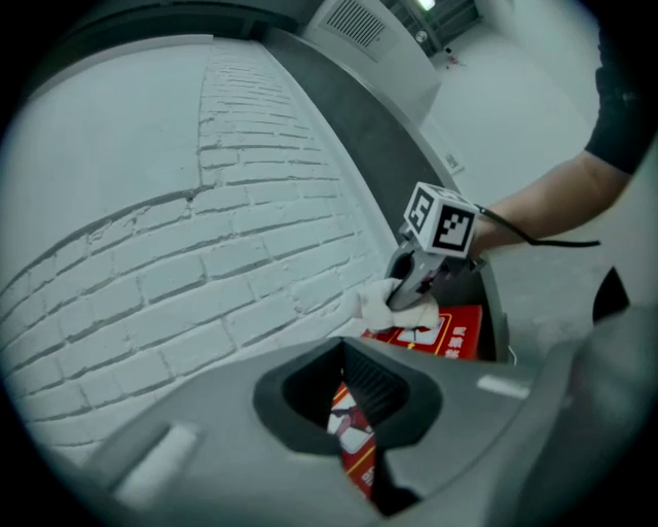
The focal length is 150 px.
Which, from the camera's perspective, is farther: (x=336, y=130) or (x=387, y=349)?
(x=336, y=130)

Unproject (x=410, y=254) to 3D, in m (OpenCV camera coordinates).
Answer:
(0.126, -0.010, 0.240)

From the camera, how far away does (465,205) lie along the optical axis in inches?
5.56

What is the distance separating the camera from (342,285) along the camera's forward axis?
0.363 metres

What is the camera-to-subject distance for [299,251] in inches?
12.93

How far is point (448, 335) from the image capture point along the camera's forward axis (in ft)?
0.602

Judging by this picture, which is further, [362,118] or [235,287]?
[362,118]

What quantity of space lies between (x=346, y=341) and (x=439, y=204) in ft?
0.533

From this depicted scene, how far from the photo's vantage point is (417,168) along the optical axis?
0.345 metres

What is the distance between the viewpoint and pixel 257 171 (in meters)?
0.323

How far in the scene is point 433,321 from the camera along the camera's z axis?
8.66 inches

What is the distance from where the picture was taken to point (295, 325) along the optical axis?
0.916ft

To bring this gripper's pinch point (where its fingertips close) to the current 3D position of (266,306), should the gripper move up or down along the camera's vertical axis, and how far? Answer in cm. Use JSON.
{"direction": "down", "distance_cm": 2.9}

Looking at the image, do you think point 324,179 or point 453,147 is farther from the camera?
point 453,147

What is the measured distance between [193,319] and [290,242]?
0.758 ft

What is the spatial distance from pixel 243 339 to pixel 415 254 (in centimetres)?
31.5

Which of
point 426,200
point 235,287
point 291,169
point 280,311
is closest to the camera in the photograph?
point 426,200

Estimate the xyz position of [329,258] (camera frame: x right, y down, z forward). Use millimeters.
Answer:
(-11, -5, 364)

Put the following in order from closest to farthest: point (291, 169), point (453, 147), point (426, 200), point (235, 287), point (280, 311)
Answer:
point (426, 200) → point (235, 287) → point (280, 311) → point (291, 169) → point (453, 147)

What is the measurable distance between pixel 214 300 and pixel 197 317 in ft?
0.132

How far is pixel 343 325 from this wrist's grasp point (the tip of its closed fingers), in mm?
242

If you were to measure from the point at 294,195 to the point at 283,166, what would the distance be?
0.324ft

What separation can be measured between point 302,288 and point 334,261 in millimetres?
104

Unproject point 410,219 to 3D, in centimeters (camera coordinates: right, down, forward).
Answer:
(11.0, -5.9, 20.6)

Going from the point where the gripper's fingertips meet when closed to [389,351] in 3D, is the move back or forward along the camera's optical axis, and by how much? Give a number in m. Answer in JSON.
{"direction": "back", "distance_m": 0.032}

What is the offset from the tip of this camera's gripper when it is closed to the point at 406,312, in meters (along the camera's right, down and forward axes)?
(0.112, 0.032, 0.127)

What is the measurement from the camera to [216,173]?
266mm
